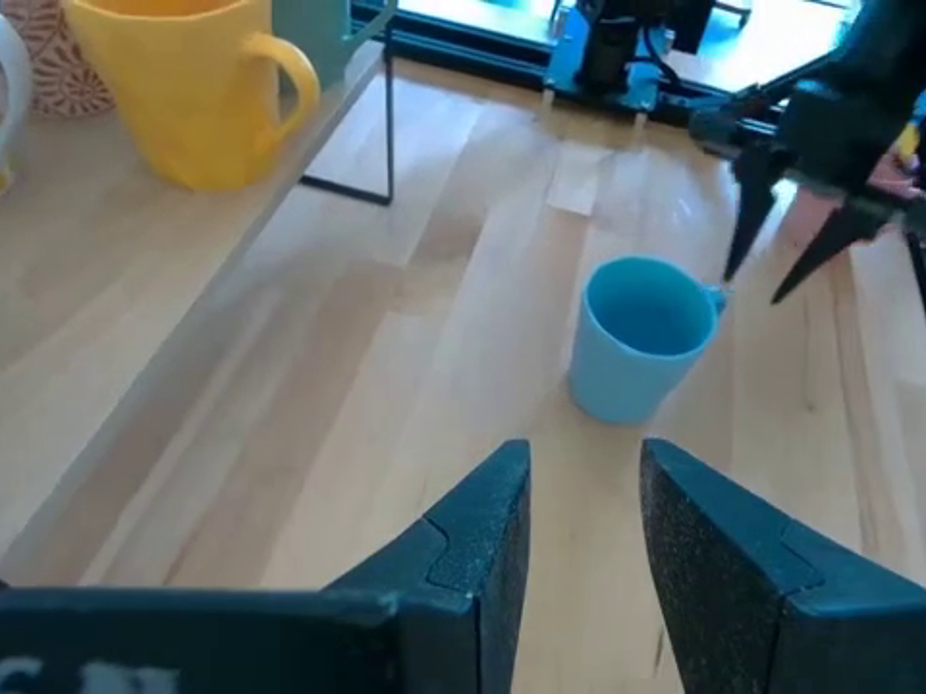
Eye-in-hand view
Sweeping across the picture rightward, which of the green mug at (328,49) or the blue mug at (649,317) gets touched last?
the blue mug
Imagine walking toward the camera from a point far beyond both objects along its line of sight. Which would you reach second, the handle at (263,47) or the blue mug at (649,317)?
the handle
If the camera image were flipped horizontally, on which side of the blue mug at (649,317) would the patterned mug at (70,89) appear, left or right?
right
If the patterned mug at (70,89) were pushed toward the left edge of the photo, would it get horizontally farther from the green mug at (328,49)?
yes
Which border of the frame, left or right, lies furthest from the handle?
right
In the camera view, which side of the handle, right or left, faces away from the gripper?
left
